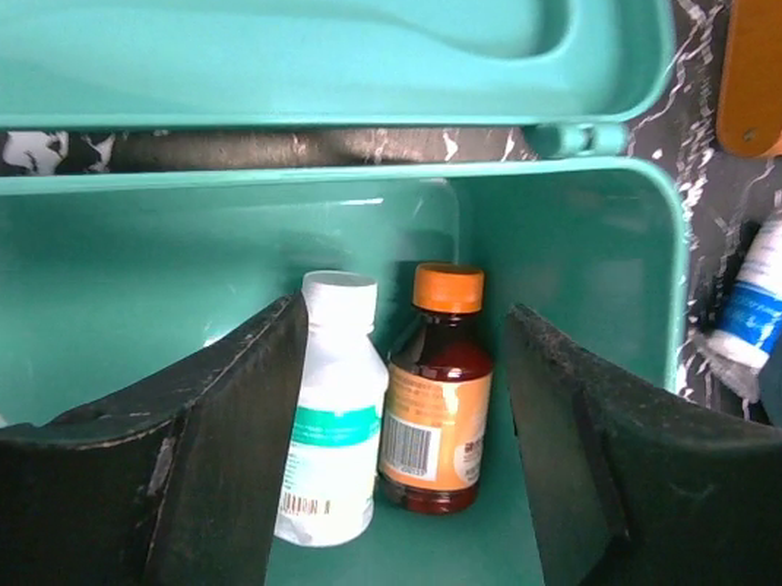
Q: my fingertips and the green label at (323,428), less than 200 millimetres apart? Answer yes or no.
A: yes
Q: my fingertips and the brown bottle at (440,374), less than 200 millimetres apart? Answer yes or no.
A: yes
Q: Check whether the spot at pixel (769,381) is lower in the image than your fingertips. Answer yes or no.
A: yes
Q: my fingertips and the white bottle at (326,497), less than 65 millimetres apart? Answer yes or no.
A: no
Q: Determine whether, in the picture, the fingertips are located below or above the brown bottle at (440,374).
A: above
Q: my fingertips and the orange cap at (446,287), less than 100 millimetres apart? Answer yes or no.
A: yes
